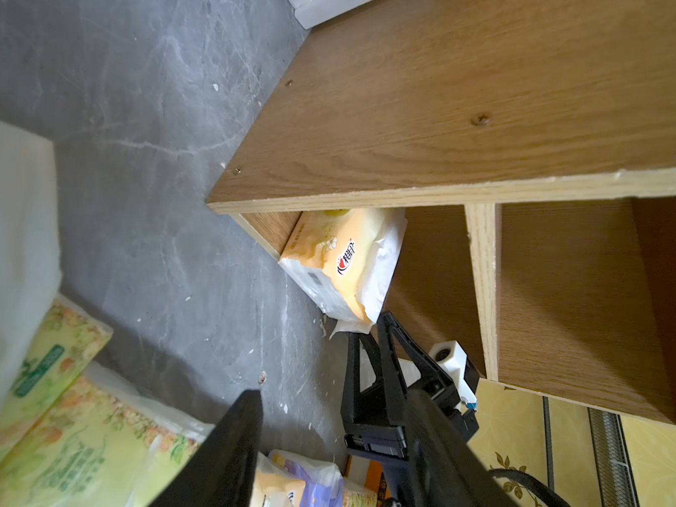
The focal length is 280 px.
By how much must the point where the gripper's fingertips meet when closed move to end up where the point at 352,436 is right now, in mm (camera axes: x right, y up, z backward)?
(15, -105, -161)

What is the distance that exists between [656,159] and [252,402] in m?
0.138

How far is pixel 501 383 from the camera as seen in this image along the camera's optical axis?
33.7cm

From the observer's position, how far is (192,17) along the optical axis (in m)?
0.176

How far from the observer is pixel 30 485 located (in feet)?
0.301

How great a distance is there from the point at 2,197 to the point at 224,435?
0.248ft

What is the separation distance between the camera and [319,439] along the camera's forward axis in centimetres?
32.8

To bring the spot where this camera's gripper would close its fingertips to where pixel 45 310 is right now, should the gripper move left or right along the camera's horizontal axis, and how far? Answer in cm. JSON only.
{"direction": "left", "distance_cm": 8.0}

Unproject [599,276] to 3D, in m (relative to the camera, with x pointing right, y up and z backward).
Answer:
(0.312, -0.025, -0.349)

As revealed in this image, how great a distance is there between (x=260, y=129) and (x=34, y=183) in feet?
0.533

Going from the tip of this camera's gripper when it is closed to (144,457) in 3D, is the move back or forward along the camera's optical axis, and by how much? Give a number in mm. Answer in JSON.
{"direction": "forward", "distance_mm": 22}

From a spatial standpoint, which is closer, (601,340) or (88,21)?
(88,21)

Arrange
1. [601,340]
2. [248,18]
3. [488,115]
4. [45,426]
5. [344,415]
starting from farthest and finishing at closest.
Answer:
[601,340]
[344,415]
[248,18]
[488,115]
[45,426]

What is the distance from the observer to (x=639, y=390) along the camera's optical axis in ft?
0.942

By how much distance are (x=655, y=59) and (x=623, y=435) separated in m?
0.859

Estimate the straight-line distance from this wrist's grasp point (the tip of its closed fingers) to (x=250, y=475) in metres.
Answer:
0.030

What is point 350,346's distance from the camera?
27.7 cm

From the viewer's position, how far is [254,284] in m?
0.232

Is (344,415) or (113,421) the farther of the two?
(344,415)

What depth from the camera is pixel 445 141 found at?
0.409 ft

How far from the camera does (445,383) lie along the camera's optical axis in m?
0.238

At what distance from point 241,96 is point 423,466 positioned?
0.236 m

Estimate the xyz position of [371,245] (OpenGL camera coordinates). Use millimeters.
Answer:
(30, 7, -253)

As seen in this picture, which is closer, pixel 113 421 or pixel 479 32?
pixel 113 421

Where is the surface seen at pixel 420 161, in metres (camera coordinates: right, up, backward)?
(0.036, 0.038, -0.125)

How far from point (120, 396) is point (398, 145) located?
16.0cm

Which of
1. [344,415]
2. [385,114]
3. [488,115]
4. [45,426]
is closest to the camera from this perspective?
[45,426]
